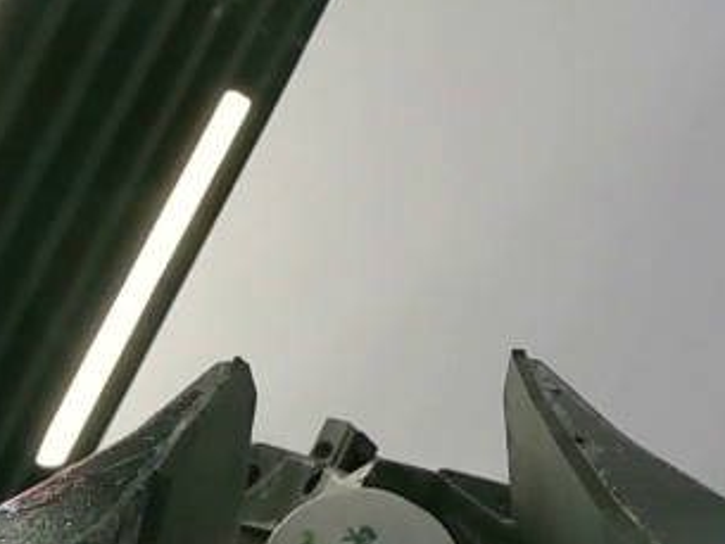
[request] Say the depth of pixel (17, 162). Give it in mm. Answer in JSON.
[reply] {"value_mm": 1927}
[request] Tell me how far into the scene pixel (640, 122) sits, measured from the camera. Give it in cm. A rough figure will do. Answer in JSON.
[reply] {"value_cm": 71}
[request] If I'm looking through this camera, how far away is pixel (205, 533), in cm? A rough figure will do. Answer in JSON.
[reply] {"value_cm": 11}
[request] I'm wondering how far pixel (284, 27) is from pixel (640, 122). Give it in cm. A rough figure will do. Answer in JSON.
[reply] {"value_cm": 173}
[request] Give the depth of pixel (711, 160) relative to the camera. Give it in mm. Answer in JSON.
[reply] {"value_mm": 681}
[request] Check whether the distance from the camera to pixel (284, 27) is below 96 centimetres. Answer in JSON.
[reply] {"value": false}
